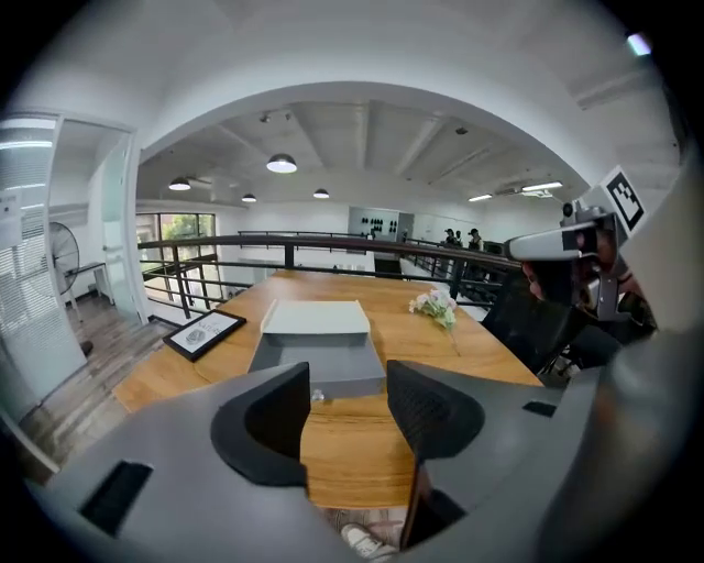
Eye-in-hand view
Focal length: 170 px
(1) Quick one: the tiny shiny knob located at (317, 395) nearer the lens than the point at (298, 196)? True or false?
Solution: True
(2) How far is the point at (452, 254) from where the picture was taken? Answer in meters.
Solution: About 1.053 meters
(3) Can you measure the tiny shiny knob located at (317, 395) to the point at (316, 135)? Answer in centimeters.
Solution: About 524.3 centimeters
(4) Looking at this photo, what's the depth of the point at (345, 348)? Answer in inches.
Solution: About 14.7 inches
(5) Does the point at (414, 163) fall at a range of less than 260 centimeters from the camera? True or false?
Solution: False
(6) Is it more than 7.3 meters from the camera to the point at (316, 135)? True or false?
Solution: False
